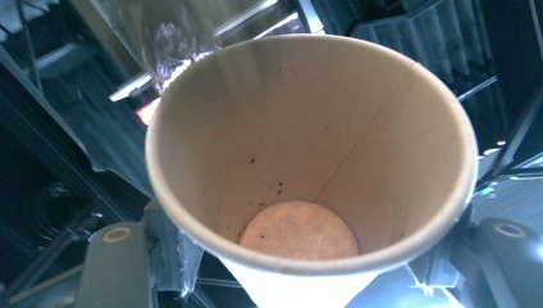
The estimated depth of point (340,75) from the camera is 9 cm.
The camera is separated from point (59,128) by 111 cm.
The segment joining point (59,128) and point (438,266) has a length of 138 cm.
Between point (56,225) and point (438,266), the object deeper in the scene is point (56,225).
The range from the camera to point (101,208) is 116 cm.
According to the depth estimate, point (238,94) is 9 cm from the camera.
